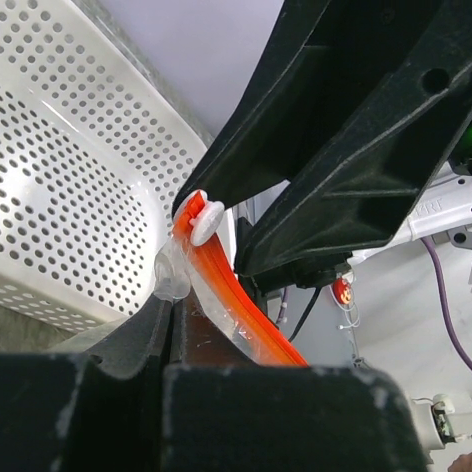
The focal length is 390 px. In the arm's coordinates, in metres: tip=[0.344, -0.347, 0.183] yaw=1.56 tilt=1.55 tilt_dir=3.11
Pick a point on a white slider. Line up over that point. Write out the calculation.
White slider: pixel (205, 218)
Where the gripper would land: (178, 288)
Offset right in the image ~ -0.015 m (measured parallel to the ground, though from here the point appears right of the landing spot)
Offset up in the image ~ 0.012 m
Image right, in the arm's axes = (cos(yaw), sin(yaw)) = (cos(1.56), sin(1.56)) = (0.011, 1.000)
Image up, in the arm's axes = (-sin(yaw), cos(yaw)) = (-1.000, 0.011)
Move = offset right * image right + offset up * image up = -0.015 * (0.011, 1.000) + 0.012 * (-1.000, 0.011) = (-0.012, -0.015) m
Goal = tip + move = (0.344, -0.347) + (-0.012, -0.015) = (0.332, -0.362) m
Distance to move = sqrt((-0.012)**2 + (-0.015)**2) = 0.019 m
Already lined up (within 0.02 m)? 0.019 < 0.02, so yes
